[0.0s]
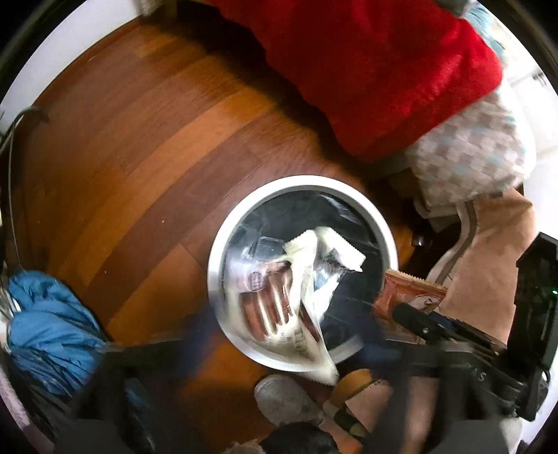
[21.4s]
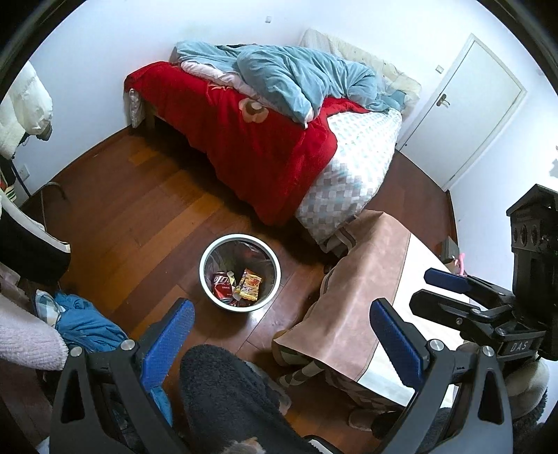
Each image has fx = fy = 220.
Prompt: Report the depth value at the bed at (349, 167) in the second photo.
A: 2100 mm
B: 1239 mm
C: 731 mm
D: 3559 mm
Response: C

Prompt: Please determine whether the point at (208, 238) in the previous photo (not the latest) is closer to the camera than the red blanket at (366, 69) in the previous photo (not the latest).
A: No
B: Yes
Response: A

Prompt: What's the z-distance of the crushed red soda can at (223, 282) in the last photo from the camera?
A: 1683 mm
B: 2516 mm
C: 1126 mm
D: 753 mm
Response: D

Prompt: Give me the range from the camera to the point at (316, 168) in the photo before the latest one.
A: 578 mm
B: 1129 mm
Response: A

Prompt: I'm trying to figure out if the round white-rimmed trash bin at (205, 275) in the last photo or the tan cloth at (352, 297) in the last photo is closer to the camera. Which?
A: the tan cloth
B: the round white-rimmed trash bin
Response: A

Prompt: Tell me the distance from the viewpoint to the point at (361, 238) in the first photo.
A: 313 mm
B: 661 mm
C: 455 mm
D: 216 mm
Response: A

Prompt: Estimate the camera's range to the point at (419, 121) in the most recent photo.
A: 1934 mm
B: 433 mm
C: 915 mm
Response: A

